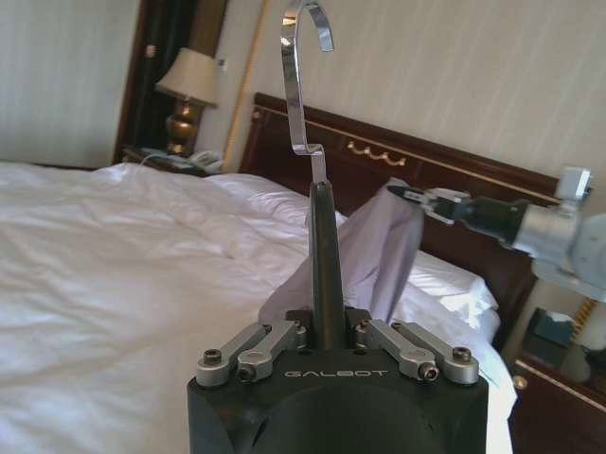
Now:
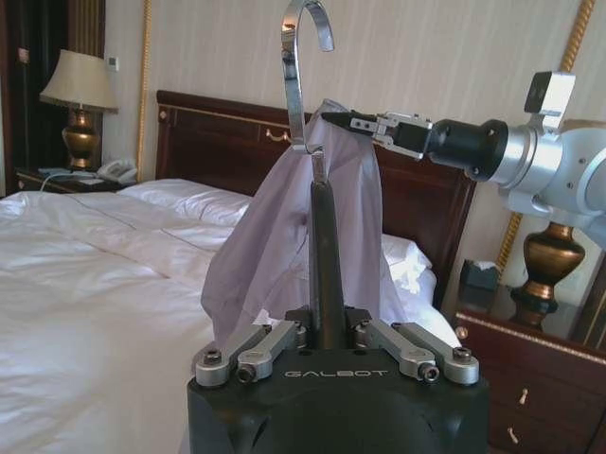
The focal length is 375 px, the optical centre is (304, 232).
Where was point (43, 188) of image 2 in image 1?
[142, 163]
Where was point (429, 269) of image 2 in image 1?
[493, 309]
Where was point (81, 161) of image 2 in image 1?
[178, 147]
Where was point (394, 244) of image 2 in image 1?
[458, 276]
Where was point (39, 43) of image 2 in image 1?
[164, 41]
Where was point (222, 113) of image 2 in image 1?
[311, 120]
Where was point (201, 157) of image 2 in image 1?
[283, 159]
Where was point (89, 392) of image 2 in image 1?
[147, 337]
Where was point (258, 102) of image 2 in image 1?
[346, 115]
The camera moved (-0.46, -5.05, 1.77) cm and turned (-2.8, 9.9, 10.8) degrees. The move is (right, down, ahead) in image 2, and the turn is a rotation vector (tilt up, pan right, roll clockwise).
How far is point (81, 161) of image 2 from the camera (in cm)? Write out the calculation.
Same point in image 1: (178, 147)
Lens distortion: small
Corrected for the turn = (178, 147) rotated by (2.8, -9.9, -10.8) degrees = (82, 154)
Parallax in y = 154 - 161 = -7 px, too small to triangulate
Depth by eye ~ 249.4 cm
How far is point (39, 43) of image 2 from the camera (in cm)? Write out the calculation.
Same point in image 1: (164, 41)
Lens distortion: small
Corrected for the turn = (164, 41) rotated by (2.8, -9.9, -10.8) degrees = (39, 38)
Parallax in y = 38 - 43 = -5 px, too small to triangulate
Depth by eye ~ 311.2 cm
